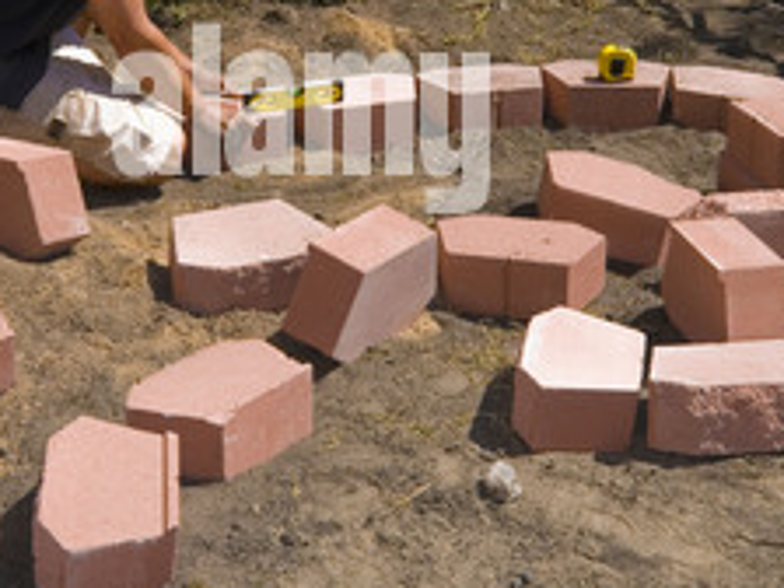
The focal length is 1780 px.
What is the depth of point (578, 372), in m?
3.678
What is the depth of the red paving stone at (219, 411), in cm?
360.7
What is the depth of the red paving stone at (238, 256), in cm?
420.7
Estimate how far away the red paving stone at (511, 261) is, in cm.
422.3
